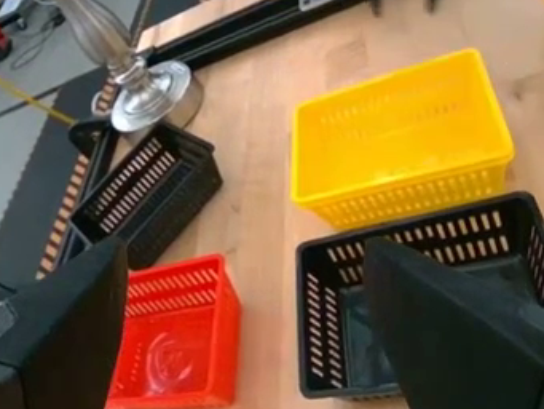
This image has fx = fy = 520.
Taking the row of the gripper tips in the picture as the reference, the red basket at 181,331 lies below it.
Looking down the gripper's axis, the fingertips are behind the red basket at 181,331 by 28.5 centimeters.
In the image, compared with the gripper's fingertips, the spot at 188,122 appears higher.
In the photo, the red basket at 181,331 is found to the left of the gripper.
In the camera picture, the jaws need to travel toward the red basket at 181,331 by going down.
